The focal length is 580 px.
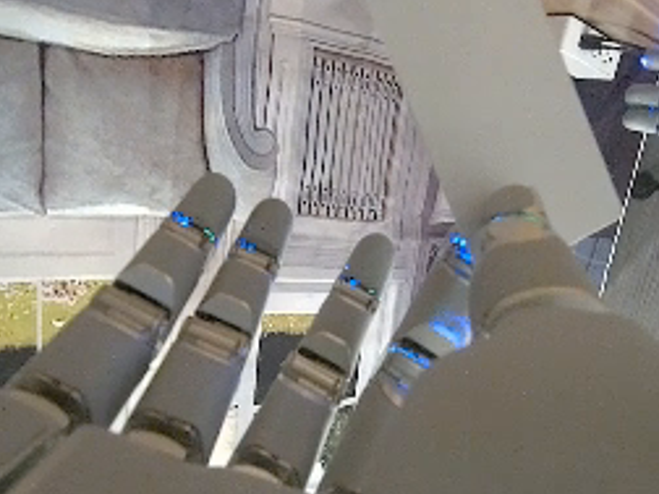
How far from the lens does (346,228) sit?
2.589 ft

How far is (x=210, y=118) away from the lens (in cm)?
67.9

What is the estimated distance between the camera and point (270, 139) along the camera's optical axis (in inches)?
28.31

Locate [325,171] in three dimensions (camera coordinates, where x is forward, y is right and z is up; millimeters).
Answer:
(762, -4, 85)

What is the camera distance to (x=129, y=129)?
63.7 centimetres

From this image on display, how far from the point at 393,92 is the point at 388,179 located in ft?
0.334

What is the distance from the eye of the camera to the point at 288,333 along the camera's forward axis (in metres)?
0.774

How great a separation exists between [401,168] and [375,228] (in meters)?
0.084

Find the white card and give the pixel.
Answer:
[482, 69]

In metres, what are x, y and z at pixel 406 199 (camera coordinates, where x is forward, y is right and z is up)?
(0.834, 0.110, 0.058)

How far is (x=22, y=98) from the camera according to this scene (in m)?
0.565

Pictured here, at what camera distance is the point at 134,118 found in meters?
0.639

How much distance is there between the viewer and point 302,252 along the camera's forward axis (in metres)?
0.762

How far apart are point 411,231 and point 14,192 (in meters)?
0.499

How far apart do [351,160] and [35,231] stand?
37.9 cm
